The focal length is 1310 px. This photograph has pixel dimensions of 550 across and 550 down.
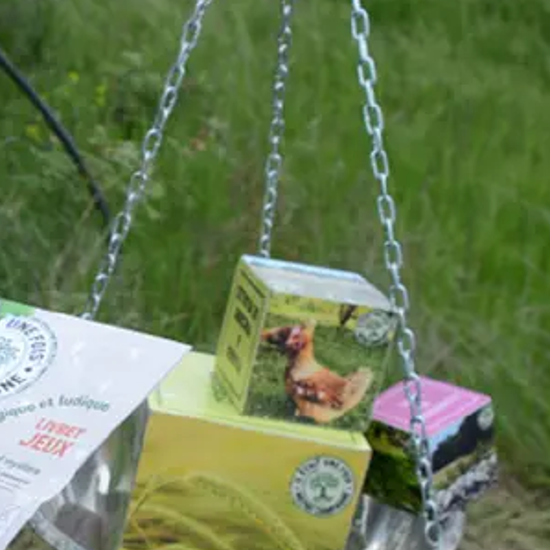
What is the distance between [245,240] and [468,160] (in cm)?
71

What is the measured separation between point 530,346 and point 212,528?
1.69 meters

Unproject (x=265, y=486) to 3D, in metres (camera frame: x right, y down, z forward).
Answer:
(-0.01, 0.19, 1.18)

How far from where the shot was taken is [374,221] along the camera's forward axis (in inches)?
122

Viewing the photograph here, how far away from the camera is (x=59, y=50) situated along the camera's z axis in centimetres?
438

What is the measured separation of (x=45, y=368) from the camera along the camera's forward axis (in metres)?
1.05

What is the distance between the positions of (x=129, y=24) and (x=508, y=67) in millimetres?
1303

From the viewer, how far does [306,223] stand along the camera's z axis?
3104 mm

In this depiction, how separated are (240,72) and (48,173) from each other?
0.86 m

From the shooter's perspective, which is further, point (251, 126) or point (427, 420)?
point (251, 126)

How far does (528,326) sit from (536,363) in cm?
8

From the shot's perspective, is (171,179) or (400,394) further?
(171,179)

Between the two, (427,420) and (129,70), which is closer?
(427,420)

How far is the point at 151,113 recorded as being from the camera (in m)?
3.78

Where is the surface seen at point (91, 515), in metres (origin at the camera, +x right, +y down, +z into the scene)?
(-0.19, 0.25, 1.36)

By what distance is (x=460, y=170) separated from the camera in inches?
133

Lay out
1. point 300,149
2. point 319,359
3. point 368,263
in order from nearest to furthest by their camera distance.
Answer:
point 319,359 < point 368,263 < point 300,149

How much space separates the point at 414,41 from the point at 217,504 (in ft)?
10.8

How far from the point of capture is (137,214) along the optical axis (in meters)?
3.31

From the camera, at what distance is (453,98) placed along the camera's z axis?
3.81 meters

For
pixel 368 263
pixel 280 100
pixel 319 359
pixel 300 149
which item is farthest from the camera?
pixel 300 149

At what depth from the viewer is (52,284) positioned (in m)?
2.89

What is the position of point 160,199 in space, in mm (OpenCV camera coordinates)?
(-284, -188, 3273)
